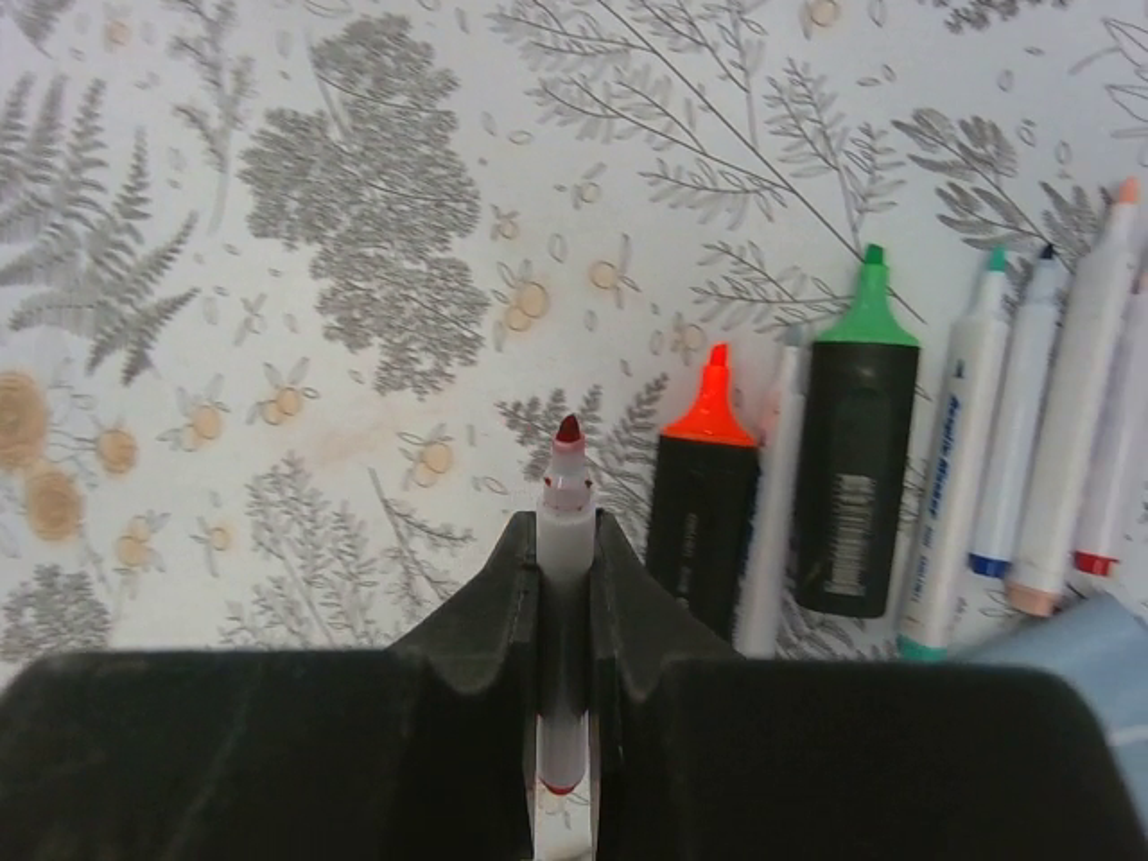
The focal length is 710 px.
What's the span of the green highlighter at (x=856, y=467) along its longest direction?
Around 9.9 centimeters long.
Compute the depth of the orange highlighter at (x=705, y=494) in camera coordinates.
19.3 centimeters.
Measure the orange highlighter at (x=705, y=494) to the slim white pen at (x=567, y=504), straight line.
It comes to 9.0 centimeters.
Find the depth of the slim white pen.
Maybe 11.1 centimeters.
